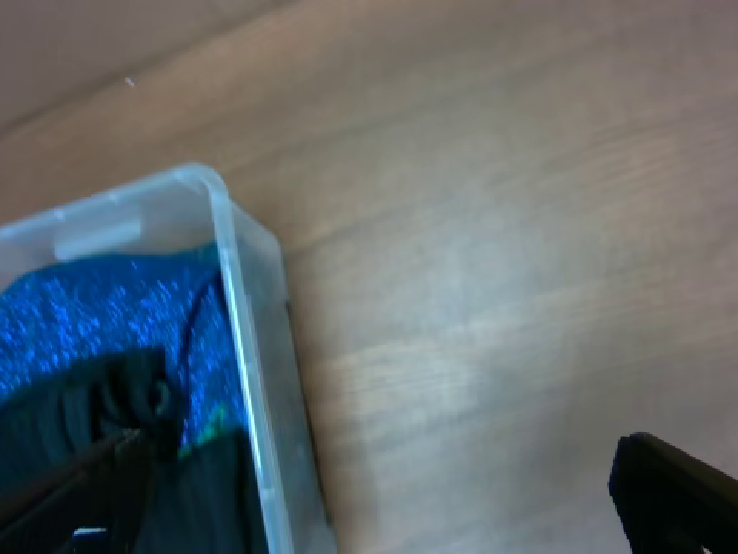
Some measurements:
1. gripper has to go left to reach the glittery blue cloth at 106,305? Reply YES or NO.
YES.
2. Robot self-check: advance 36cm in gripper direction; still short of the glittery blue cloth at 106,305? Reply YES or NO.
NO.
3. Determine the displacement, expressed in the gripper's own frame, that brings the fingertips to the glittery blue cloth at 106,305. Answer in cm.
Move 21.3cm left, 10.8cm down and 26.4cm forward.
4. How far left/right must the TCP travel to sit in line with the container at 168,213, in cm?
Roughly 17.8cm left for the container at 168,213.
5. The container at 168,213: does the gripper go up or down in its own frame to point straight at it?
The gripper should go down.
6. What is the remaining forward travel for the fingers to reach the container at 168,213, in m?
0.322m from the fingertips.
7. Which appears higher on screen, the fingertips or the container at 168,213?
In the image, the container at 168,213 appears higher than the fingertips.
